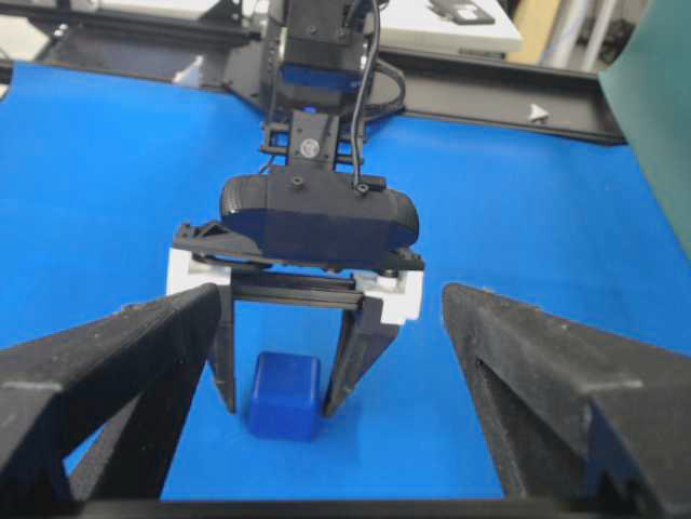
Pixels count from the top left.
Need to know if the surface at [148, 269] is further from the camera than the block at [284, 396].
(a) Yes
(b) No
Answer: a
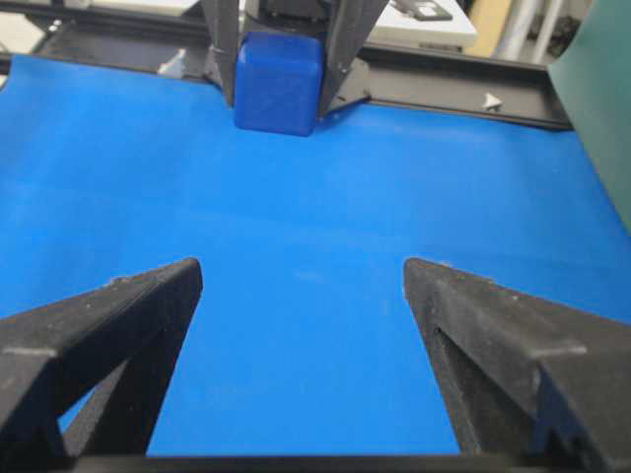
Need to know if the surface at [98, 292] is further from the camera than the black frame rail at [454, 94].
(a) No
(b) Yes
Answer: a
